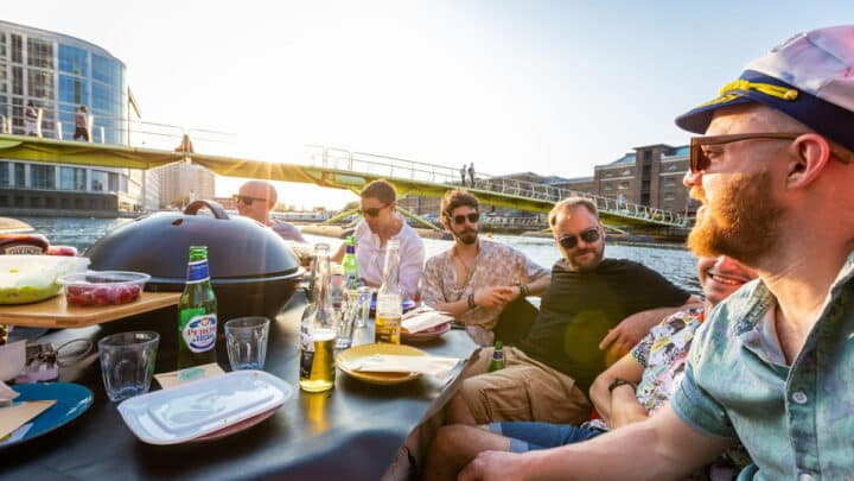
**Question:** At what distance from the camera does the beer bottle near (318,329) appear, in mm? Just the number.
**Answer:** 827

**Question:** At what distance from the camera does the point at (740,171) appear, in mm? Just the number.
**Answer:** 721

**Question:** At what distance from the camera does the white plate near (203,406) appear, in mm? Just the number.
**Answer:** 669

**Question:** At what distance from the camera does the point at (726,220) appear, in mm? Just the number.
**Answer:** 732

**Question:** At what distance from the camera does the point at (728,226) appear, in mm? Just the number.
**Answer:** 729

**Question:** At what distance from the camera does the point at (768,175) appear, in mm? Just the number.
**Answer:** 696

